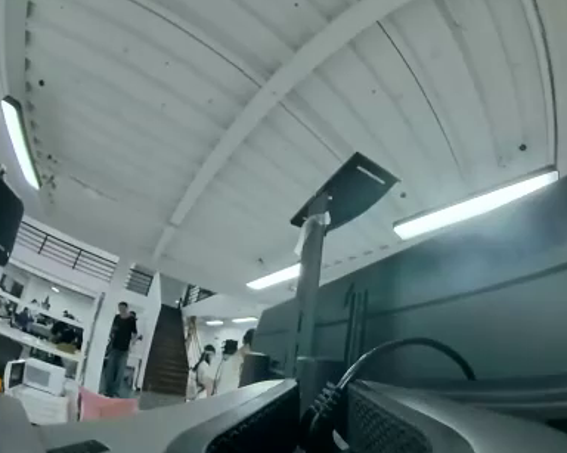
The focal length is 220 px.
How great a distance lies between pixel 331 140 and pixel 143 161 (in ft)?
5.459

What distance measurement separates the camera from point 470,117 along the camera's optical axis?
1.069 meters

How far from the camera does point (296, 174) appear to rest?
72.46 inches

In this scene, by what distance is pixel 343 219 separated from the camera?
523mm

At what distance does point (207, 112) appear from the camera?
1.551m

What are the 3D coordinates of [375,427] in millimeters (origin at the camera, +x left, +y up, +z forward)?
(-33, -76, 58)

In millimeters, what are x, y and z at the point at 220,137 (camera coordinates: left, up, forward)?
(484, 679, 1715)

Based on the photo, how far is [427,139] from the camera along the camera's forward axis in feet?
4.254

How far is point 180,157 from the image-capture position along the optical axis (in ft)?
6.273

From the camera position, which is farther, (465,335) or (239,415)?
(465,335)

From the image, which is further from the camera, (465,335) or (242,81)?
(242,81)

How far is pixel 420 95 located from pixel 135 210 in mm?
3026

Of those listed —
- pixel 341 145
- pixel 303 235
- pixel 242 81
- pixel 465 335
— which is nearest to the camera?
pixel 465 335

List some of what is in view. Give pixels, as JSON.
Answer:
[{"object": "black cable", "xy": [411, 341]}]

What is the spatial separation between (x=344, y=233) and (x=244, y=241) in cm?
122.1

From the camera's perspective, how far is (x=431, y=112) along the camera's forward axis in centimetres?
115.2

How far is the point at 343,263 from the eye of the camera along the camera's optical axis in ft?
9.361

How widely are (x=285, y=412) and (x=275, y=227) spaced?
7.908 feet
